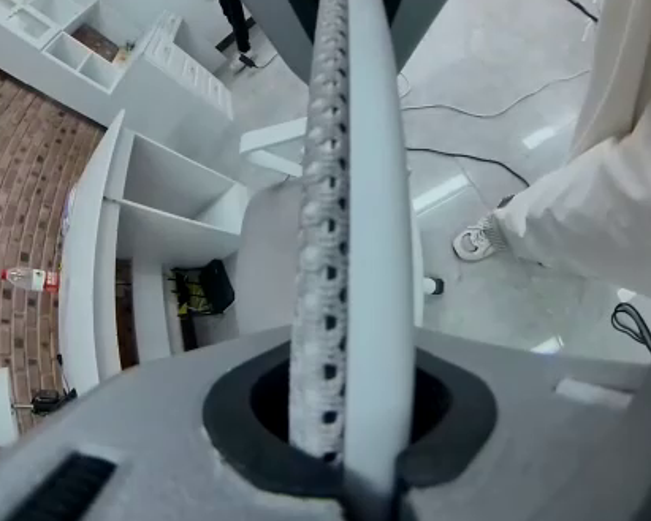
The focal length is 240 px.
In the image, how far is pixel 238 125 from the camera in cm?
139.9

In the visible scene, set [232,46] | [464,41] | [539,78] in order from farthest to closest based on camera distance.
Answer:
1. [232,46]
2. [464,41]
3. [539,78]

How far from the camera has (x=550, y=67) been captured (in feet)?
1.794

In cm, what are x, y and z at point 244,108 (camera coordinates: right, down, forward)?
(-58.6, -102.6, 140.2)

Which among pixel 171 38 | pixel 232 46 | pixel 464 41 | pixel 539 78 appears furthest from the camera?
pixel 232 46

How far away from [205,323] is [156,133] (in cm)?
126.0

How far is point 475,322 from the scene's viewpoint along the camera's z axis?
70.9 centimetres

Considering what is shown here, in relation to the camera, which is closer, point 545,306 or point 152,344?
point 545,306

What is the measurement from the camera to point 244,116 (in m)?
1.384

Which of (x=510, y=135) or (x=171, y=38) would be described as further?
(x=171, y=38)

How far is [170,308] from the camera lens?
124.3 centimetres

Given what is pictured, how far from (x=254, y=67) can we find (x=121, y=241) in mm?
1580

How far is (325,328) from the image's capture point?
0.057m

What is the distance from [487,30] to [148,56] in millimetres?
1798

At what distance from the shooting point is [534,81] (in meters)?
0.591

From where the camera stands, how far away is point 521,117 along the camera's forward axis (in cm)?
63.4

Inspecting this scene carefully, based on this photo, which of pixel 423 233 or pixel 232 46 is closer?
pixel 423 233

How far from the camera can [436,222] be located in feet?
2.590

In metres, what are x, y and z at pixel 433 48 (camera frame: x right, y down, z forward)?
(0.528, -1.009, 0.800)

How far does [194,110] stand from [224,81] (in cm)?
69.1

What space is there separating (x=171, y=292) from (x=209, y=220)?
464mm

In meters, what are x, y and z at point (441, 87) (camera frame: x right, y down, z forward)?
(0.504, -0.725, 0.785)

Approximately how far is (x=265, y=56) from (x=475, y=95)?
62.75 inches
